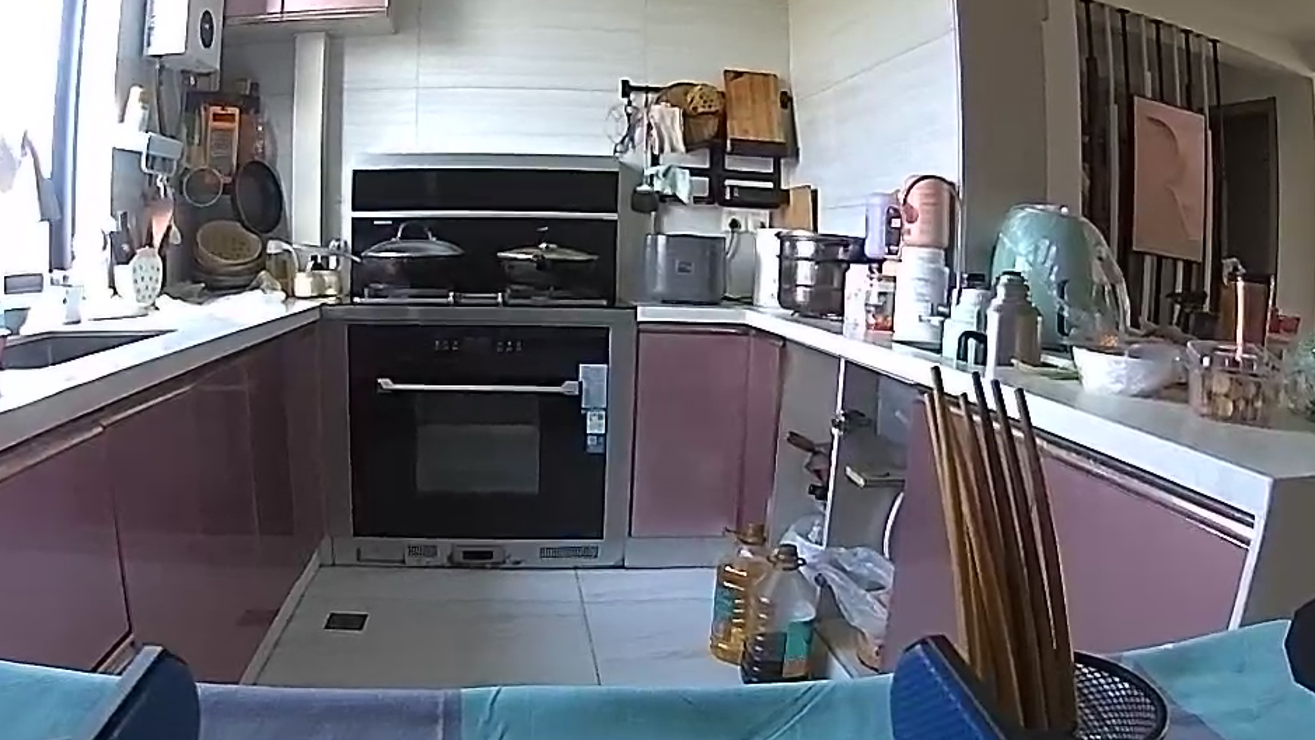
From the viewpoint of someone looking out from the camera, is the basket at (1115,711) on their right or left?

right

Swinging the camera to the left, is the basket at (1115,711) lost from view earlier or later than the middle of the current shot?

earlier

